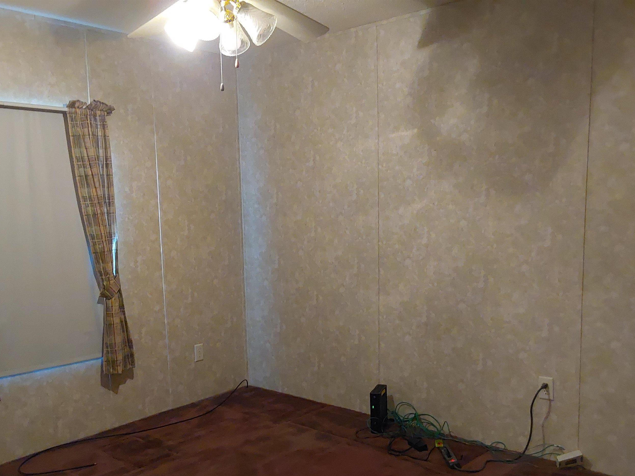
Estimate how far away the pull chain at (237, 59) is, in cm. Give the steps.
Endpoints: (239, 27), (236, 68)
Real span ≈ 14.3 cm
Apparent span = √((239 - 236)² + (68 - 27)²) = 41 px
Focal length ≈ 630 px
Distance = focal length · real span / apparent span = 630 · 14.3 / 41 = 219.7 cm
